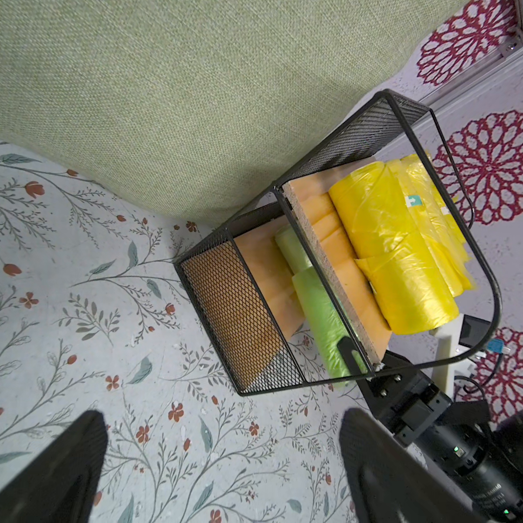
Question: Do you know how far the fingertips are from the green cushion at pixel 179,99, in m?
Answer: The distance separating the green cushion from the fingertips is 0.187 metres.

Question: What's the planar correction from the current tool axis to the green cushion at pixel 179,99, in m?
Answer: The alignment correction needed for the green cushion at pixel 179,99 in the gripper's own frame is 0.034 metres to the left and 0.089 metres up.

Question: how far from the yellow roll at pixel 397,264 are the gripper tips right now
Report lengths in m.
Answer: The gap from the gripper tips to the yellow roll at pixel 397,264 is around 0.194 metres.

